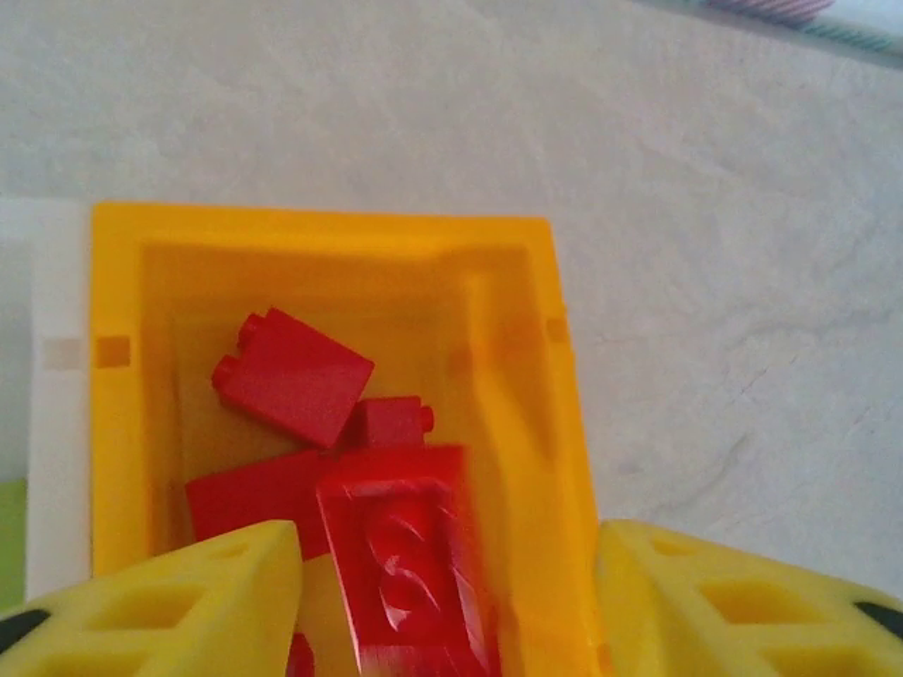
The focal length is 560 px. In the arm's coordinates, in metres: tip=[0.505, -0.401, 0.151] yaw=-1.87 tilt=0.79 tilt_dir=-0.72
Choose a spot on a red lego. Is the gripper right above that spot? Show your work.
Red lego: at (297, 380)
Going straight down, the gripper lands at: (363, 525)
Gap right in the picture ≈ -0.016 m
Gap up in the picture ≈ 0.042 m
Picture right, in the arm's axes = (cos(yaw), sin(yaw)) = (cos(-1.87), sin(-1.87)) = (-0.295, -0.956)
Picture up, in the arm's axes = (-sin(yaw), cos(yaw)) = (0.956, -0.295)
Move = gap right × picture right + gap up × picture up = -0.016 × (-0.295, -0.956) + 0.042 × (0.956, -0.295) = (0.045, 0.003) m
Goal = tip + move = (0.505, -0.401) + (0.045, 0.003) = (0.550, -0.398) m
Distance to move = √(0.045² + 0.003²) = 0.045 m
Lined up (within 0.02 m)? 0.045 ≥ 0.02, so no
